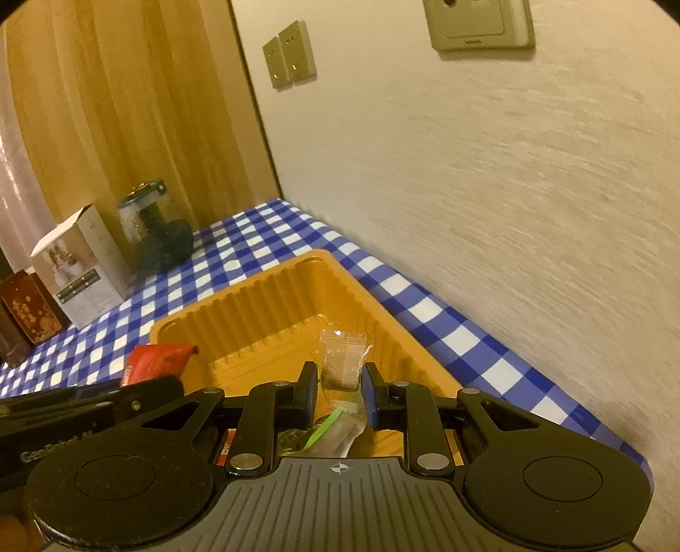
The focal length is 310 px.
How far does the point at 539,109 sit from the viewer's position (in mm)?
140

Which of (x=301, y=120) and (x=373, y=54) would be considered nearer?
(x=373, y=54)

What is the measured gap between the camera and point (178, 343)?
1.022ft

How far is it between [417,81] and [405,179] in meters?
0.107

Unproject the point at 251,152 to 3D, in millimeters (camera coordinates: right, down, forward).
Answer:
(-188, -307, 630)

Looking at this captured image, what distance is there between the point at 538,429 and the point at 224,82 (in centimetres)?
71.7

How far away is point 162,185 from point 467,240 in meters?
0.511

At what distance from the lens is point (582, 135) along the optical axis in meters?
0.123

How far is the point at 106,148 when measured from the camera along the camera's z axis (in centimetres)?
46.4

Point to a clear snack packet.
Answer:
[342, 356]

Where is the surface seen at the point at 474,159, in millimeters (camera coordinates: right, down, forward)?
(104, -101, 210)

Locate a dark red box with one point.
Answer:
[25,309]

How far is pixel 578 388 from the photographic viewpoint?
197 millimetres

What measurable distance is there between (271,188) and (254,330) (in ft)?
1.495

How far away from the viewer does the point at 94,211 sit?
484 mm

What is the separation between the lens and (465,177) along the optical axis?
0.749 feet

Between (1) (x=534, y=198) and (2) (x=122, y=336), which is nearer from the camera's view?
(1) (x=534, y=198)

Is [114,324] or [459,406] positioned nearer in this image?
[459,406]

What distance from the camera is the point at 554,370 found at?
21.9 centimetres
